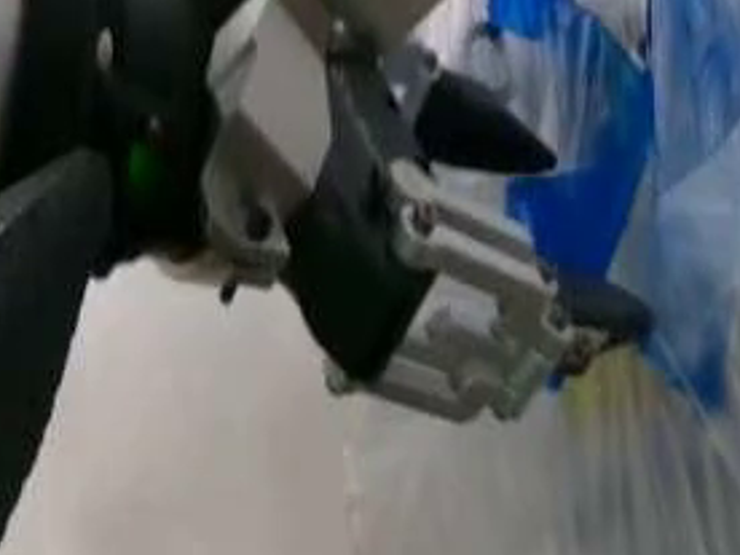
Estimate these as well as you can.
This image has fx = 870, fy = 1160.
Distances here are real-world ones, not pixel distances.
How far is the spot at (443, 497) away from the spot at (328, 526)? ~5.6 in
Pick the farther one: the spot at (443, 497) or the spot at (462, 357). The spot at (443, 497), I'd say.
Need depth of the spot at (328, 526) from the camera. 21.0 in or so.
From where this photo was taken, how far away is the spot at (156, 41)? It's roughly 6.4 in from the lens.
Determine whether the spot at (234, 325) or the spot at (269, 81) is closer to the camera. the spot at (269, 81)
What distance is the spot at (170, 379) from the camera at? Roughly 23.3 in.
